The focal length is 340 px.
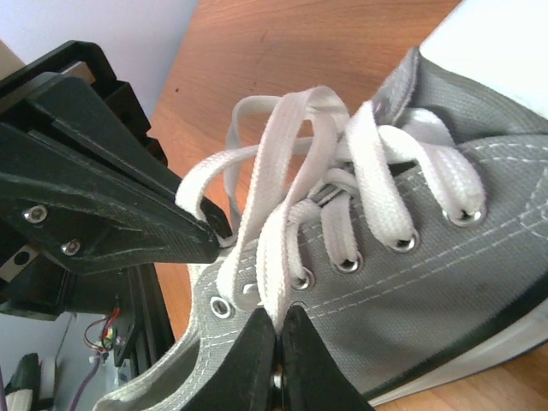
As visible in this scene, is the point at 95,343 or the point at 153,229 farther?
the point at 95,343

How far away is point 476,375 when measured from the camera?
104mm

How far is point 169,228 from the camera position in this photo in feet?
0.316

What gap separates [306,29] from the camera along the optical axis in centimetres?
24.9

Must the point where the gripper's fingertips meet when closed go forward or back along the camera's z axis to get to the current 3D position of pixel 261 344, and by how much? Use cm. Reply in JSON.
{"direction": "back", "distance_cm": 2.6}

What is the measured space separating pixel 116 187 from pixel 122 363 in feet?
1.157

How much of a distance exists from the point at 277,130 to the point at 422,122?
0.038m

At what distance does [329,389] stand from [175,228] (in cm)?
6.1

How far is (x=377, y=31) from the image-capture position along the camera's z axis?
185 mm

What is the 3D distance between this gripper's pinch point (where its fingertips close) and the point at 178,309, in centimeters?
22.6

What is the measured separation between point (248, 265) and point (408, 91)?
6.8cm

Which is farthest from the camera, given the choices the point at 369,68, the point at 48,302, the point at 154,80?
the point at 154,80

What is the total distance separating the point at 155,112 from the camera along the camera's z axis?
607 mm

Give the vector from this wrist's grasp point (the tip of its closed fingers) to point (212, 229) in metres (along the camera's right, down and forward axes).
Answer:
(-0.020, -0.026, 0.008)

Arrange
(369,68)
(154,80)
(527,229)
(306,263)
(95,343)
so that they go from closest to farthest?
1. (527,229)
2. (306,263)
3. (369,68)
4. (95,343)
5. (154,80)

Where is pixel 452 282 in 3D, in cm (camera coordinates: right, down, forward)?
(4.4, 1.9, 8.2)

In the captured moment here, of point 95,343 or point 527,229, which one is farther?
point 95,343

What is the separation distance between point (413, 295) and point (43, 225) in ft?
0.413

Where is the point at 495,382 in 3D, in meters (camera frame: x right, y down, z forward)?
(0.066, 0.053, 0.100)

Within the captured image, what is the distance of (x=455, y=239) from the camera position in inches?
3.12

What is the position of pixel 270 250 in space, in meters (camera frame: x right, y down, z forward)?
(-0.001, 0.012, 0.087)

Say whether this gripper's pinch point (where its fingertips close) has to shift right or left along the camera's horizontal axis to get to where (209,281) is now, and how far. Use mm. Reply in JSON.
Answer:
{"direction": "left", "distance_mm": 22}

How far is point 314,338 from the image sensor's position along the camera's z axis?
0.228 feet

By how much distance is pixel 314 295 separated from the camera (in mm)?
94

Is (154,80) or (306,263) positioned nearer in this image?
(306,263)

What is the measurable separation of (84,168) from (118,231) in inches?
1.40

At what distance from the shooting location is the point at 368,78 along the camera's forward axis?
0.592 feet
